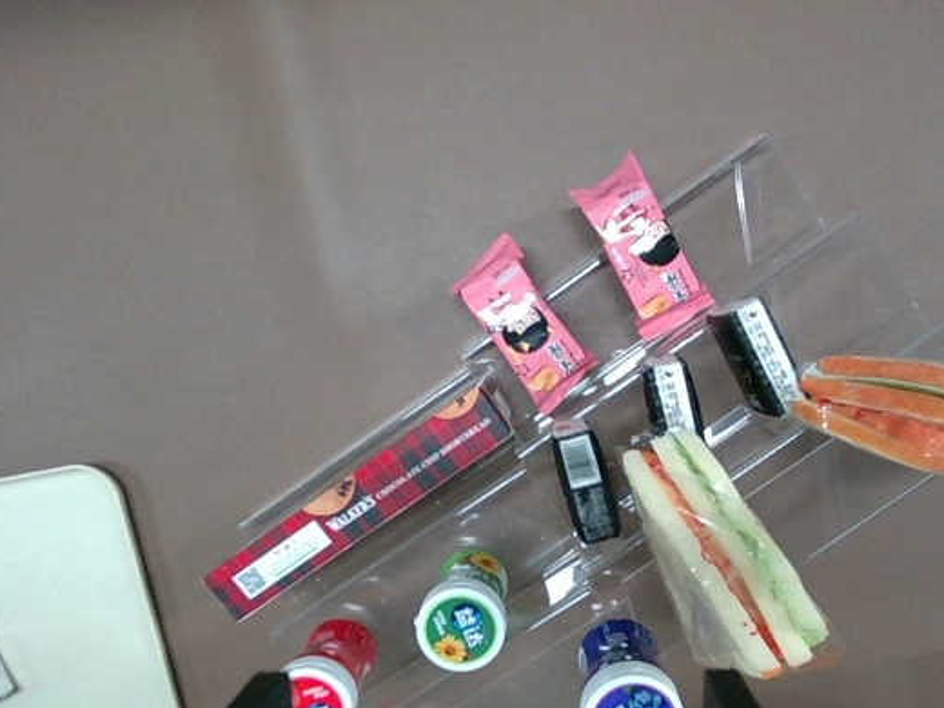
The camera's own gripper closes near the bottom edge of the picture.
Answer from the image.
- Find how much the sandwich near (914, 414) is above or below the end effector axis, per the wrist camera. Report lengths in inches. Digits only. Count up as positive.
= 1.5
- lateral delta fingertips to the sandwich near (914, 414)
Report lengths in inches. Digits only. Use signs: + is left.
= -7.5
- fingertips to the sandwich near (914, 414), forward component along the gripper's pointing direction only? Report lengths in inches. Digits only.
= 7.9
